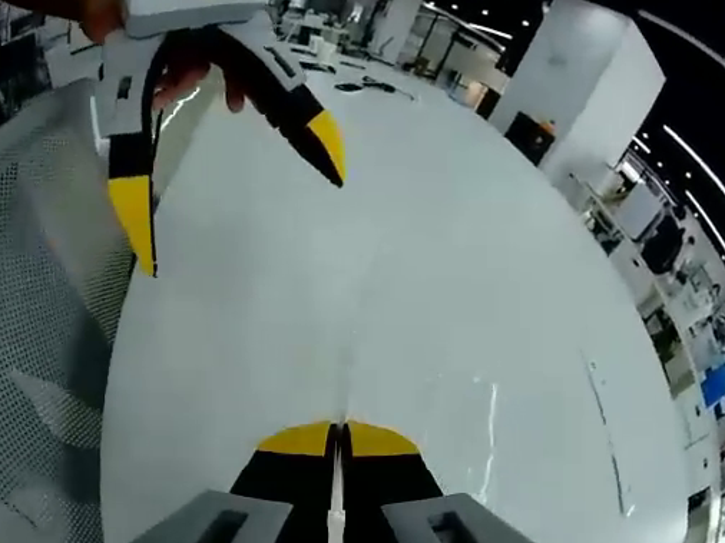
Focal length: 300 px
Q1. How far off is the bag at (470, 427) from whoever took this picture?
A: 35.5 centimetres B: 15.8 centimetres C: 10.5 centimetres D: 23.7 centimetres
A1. D

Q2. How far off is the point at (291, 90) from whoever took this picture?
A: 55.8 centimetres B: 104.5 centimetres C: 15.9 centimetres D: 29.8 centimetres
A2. C

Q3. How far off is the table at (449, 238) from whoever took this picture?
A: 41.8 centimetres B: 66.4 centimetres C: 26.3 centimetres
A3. A

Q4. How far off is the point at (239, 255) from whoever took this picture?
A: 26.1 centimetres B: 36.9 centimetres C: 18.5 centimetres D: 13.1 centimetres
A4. A

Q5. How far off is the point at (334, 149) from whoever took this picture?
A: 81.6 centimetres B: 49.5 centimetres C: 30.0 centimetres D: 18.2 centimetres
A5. D

